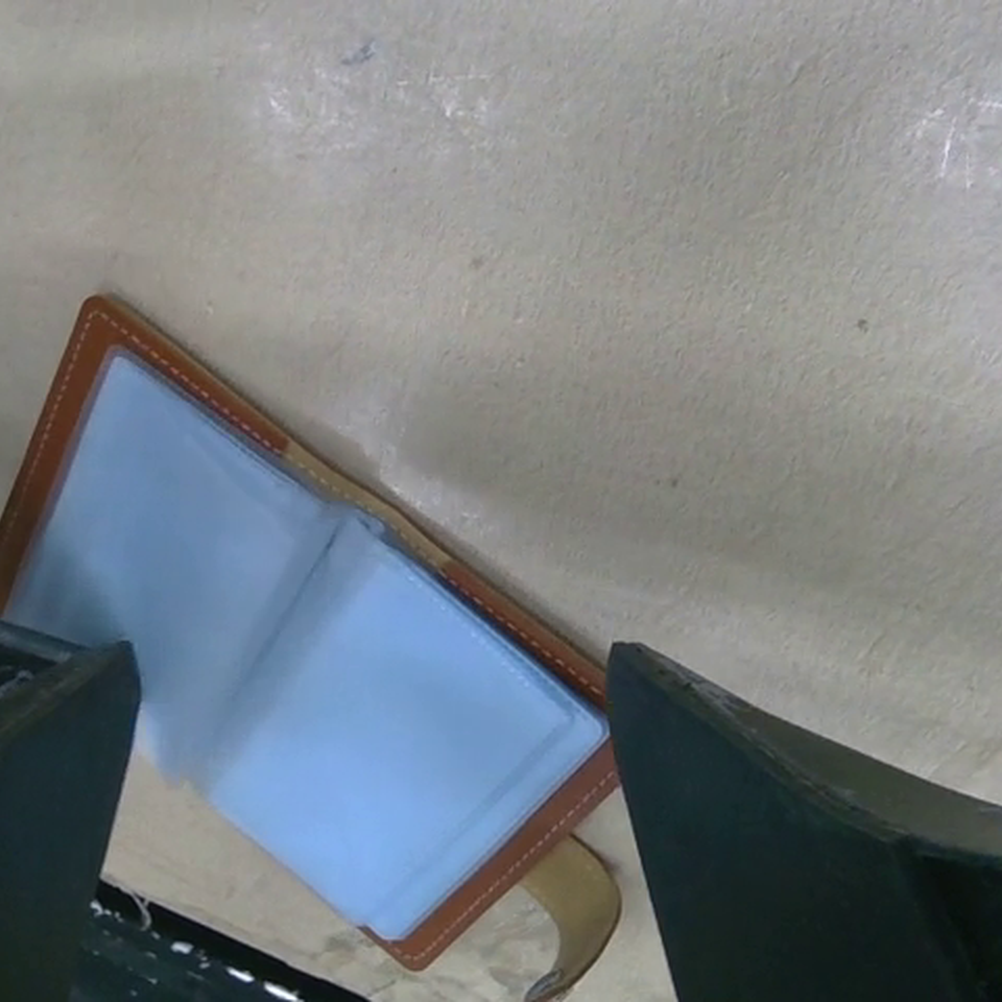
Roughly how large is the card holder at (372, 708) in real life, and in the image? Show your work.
Physical size ≈ 16.0 cm
Opposite edges: (31, 446), (557, 859)
Apparent size = √((557 - 31)² + (859 - 446)²) = 669 px
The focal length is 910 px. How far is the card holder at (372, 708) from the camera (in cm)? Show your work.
Distance from the camera = focal length × physical size / apparent size = 910 × 16.0 / 669 = 21.8 cm
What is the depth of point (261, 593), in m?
0.203
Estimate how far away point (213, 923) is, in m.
0.269
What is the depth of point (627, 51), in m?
0.152
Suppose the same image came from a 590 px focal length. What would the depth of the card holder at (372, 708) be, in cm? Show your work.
Distance from the camera = focal length × physical size / apparent size = 590 × 16.0 / 669 = 14.1 cm
